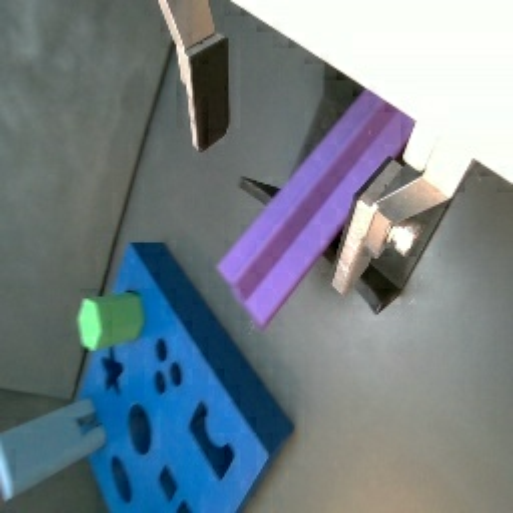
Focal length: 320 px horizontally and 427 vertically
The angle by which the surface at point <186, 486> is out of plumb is 90 degrees.
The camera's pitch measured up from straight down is 33 degrees.
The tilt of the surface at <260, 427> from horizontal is 90 degrees.
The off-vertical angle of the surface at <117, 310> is 0 degrees.
